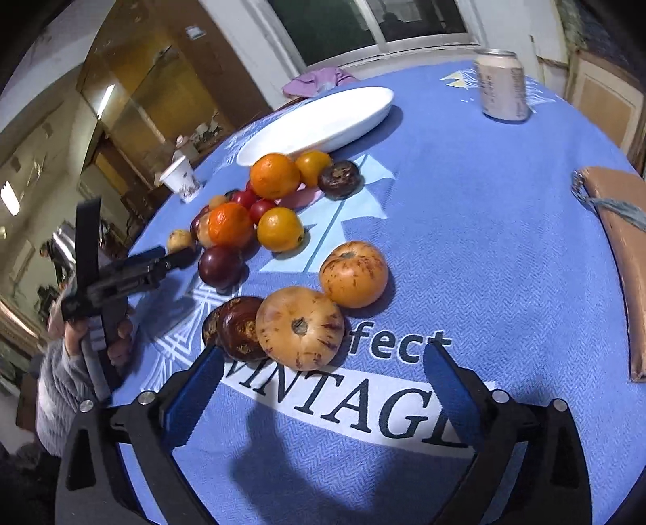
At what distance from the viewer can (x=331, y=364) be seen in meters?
0.131

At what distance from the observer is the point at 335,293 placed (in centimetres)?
12.9

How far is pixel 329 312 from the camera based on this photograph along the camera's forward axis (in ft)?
0.409

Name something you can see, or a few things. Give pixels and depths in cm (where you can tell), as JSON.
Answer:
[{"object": "speckled tan-orange fruit", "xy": [300, 327], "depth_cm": 12.2}, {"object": "pale drink can", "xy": [502, 85]}, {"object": "dark brown fruit", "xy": [240, 328], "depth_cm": 13.7}]

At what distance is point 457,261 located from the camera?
13.5 cm

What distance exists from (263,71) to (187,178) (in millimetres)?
1297

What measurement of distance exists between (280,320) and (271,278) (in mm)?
81

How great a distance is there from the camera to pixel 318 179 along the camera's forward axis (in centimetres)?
22.5

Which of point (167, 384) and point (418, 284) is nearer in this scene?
point (167, 384)

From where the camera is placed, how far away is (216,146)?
3.695 feet

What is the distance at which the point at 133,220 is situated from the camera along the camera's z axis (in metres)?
1.736

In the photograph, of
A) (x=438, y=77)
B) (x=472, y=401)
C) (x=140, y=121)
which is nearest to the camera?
(x=472, y=401)

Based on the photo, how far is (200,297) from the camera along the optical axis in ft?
0.747

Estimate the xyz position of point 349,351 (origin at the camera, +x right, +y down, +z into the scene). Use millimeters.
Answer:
(14, 42, 132)

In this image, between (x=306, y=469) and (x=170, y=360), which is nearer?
(x=306, y=469)

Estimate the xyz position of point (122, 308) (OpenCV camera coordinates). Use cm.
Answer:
(-22.2, 3.6, 20.5)

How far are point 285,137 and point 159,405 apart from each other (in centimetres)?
44.3

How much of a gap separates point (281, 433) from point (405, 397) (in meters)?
0.069
